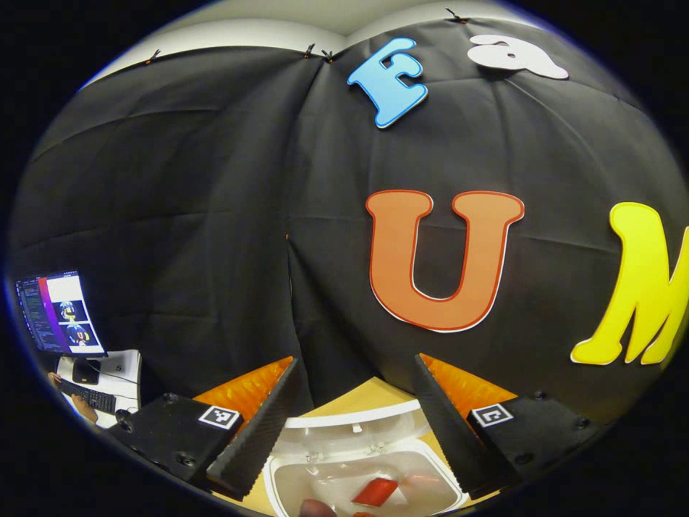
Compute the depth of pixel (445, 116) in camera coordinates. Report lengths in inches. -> 13.1 inches
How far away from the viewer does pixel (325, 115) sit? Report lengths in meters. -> 0.527 meters
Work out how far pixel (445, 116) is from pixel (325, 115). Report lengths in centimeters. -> 34.2 centimeters
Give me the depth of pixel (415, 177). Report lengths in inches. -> 15.4 inches
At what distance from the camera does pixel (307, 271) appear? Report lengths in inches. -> 24.3 inches
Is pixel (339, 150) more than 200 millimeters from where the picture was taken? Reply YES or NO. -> YES
